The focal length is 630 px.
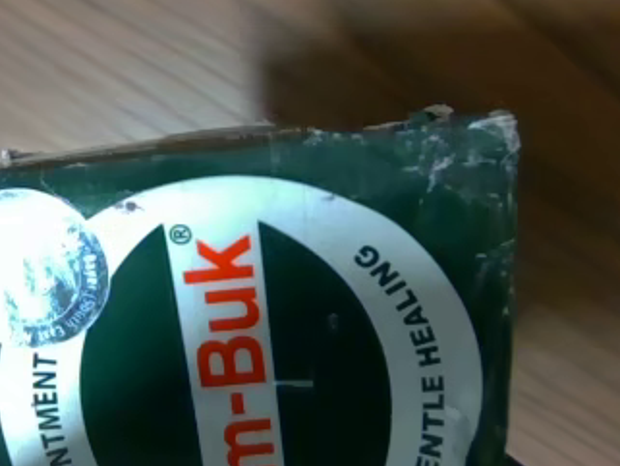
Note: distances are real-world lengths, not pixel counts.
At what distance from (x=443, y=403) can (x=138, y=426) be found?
34mm

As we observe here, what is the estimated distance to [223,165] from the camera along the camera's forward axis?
65mm

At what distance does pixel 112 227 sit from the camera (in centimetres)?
6.5

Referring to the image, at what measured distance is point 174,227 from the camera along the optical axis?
65 mm

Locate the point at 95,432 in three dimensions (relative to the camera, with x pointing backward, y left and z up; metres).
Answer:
(-0.068, 0.024, -0.023)

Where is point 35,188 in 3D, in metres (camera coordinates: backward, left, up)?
(-0.064, 0.029, 0.005)

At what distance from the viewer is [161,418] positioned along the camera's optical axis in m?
0.069

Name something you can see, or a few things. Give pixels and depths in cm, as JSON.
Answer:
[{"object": "Zam-Buk ointment box", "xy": [230, 397], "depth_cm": 6.9}]

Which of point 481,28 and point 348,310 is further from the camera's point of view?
point 481,28

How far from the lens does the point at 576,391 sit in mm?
126

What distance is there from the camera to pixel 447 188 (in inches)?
2.67

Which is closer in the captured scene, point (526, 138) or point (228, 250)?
point (228, 250)

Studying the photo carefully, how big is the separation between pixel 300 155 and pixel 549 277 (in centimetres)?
7.5

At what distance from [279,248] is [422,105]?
6.4 cm

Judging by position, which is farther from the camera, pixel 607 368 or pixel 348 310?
pixel 607 368

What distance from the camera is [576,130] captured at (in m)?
0.117

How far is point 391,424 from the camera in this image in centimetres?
7.1

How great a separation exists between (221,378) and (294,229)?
0.061ft
